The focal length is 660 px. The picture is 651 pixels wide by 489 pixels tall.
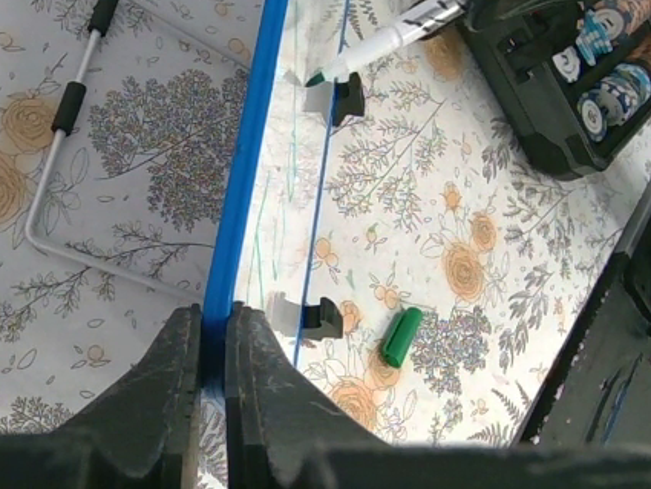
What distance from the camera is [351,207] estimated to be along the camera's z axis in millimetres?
427

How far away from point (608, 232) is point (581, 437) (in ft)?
0.632

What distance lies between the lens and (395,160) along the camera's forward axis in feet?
1.520

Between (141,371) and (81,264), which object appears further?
(81,264)

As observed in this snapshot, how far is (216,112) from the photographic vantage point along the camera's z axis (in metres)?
0.374

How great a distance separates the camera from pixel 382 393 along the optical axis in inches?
16.16

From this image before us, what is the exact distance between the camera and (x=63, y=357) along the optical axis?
0.289m

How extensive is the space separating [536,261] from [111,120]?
0.357m

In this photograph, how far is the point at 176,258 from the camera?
1.107 feet

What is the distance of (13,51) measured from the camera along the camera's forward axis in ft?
0.993

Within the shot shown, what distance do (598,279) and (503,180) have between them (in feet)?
0.453

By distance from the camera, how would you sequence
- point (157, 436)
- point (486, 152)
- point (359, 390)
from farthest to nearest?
point (486, 152)
point (359, 390)
point (157, 436)

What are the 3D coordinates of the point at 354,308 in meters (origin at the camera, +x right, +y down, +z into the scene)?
(0.016, 0.039, 0.411)

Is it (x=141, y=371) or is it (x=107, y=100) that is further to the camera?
(x=107, y=100)

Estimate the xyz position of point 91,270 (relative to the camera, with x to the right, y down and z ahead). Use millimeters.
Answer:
(-113, 13, 306)

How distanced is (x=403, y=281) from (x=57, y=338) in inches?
9.16

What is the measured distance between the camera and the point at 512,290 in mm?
515

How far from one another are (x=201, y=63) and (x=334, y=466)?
367 millimetres

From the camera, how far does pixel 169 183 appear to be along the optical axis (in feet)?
1.129

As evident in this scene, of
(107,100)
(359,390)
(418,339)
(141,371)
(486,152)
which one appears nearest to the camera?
(141,371)

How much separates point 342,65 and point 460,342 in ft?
0.914

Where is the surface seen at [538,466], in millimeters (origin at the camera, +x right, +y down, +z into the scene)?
(11, 11, 36)

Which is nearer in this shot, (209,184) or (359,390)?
(209,184)
